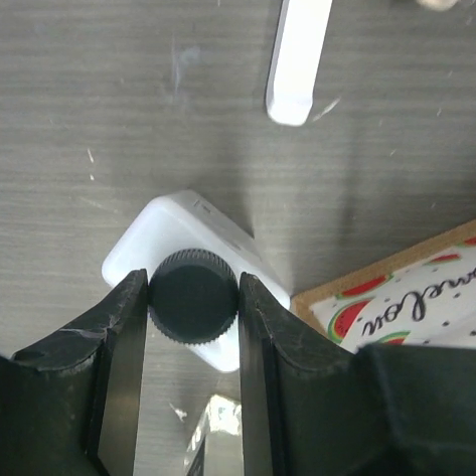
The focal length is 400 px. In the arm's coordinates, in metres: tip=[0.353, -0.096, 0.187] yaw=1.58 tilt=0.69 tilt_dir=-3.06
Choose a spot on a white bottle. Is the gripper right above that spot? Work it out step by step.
White bottle: at (178, 221)
Spot straight below the gripper: (189, 281)
Gap right in the picture ≈ -0.006 m
Gap up in the picture ≈ 0.020 m
Picture right, in the arm's axes = (cos(yaw), sin(yaw)) = (cos(1.58), sin(1.58)) = (-0.009, 1.000)
Picture up, in the arm's axes = (-sin(yaw), cos(yaw)) = (-1.000, -0.009)
Move = gap right · picture right + gap up · picture up = -0.006 · (-0.009, 1.000) + 0.020 · (-1.000, -0.009) = (-0.020, -0.006) m
Goal = tip + move = (0.353, -0.096) + (-0.020, -0.006) = (0.333, -0.102) m
Length of the move = √((-0.020)² + (-0.006)²) = 0.021 m
Lined up (within 0.02 m)? 0.021 ≥ 0.02, so no
